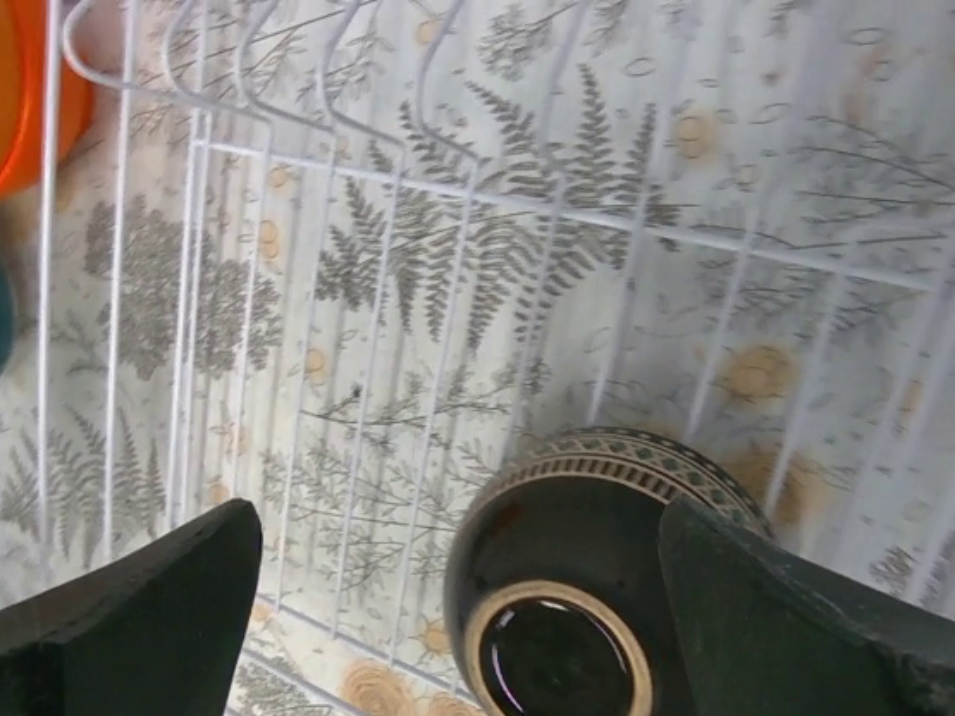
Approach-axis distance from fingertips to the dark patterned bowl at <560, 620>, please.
~0.005 m

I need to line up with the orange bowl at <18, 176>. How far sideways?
0.193 m to the left

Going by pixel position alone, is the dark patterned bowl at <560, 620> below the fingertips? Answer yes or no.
Yes

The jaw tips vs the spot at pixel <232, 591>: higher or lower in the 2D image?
Higher

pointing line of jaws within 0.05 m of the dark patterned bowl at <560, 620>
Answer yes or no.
No

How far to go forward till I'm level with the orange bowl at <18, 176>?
~0.205 m

